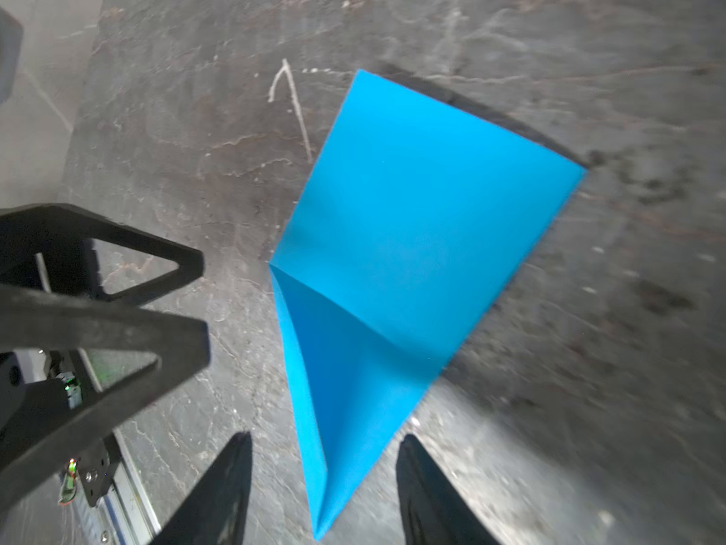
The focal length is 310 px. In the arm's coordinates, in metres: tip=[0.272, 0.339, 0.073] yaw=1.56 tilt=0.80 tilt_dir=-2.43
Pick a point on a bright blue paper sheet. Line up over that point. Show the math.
Bright blue paper sheet: pixel (432, 197)
Going straight down, the gripper lands at: (389, 401)
Gap right in the image ≈ 0.023 m
Gap up in the image ≈ 0.085 m
Image right, in the arm's axes = (cos(yaw), sin(yaw)) = (cos(1.56), sin(1.56)) = (0.011, 1.000)
Image up, in the arm's axes = (-sin(yaw), cos(yaw)) = (-1.000, 0.011)
Move = gap right × image right + gap up × image up = 0.023 × (0.011, 1.000) + 0.085 × (-1.000, 0.011) = (-0.085, 0.024) m
Target = tip + move = (0.272, 0.339) + (-0.085, 0.024) = (0.187, 0.363) m
Length of the move = √((-0.085)² + 0.024²) = 0.088 m
Lined up already (within 0.02 m)? 0.088 ≥ 0.02, so no
